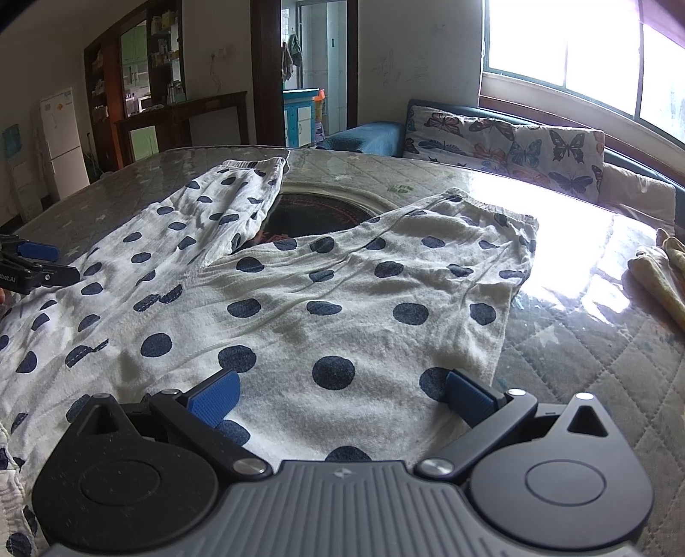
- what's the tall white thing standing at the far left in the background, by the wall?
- it looks like a refrigerator.
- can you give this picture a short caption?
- a robot gripper reaches toward a polka-dot garment spread on a table in a sunlit room.
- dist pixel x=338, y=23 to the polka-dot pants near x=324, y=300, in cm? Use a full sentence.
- The distance separating pixel x=338, y=23 and the polka-dot pants near x=324, y=300 is roughly 474.7 cm.
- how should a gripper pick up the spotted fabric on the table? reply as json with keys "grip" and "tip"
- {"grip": "pinch a raised fold or a loose edge", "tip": "lift slowly so the cloth doesn't snag or drag on the table"}
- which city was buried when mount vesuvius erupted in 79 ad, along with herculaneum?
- pompeii was buried in that eruption.
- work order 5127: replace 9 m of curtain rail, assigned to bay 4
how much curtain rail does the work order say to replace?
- the work order says to replace 9 m of curtain rail.
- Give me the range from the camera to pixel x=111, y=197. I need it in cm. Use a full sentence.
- Measured from the camera, pixel x=111, y=197 is 41.9 cm away.
